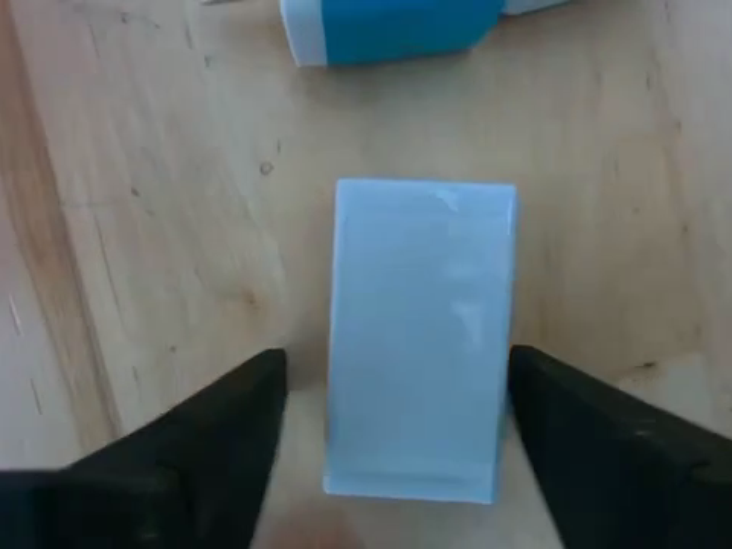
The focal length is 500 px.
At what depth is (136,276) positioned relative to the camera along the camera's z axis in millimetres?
99

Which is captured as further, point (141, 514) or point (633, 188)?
point (633, 188)

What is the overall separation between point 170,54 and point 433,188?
2.33 inches

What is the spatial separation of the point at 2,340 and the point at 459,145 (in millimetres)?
101

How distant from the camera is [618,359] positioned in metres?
0.103

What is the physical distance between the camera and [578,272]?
102 millimetres

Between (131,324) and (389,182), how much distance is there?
0.060 m

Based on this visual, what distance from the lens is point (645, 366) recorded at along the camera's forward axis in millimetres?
103

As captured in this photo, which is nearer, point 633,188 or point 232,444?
point 232,444

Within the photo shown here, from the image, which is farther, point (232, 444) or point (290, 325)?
point (290, 325)

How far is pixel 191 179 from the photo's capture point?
0.321 ft

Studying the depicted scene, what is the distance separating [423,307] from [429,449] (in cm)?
2.5

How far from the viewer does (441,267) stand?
0.084 meters

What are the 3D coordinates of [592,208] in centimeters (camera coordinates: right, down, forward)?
(4.6, -1.3, 10.1)

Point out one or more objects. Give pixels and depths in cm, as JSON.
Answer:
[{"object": "pale white block", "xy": [421, 336], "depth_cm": 8.5}]

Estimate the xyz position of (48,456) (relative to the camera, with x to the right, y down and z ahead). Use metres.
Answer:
(-0.066, 0.038, 0.100)

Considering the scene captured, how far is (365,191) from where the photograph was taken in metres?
0.083

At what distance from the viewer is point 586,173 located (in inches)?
3.96
